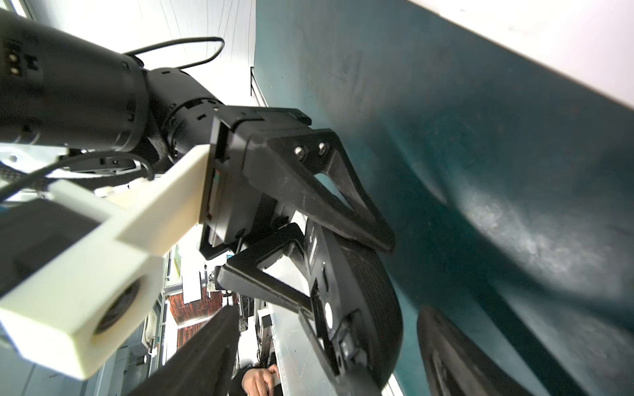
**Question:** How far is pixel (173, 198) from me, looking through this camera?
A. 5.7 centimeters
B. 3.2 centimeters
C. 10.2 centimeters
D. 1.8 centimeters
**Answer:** C

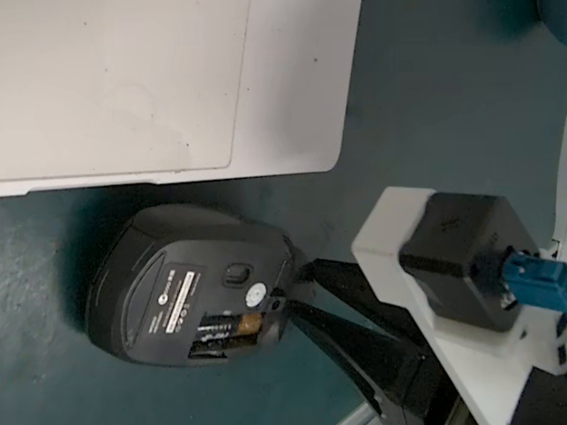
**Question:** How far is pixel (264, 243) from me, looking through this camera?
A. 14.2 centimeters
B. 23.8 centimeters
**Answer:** B

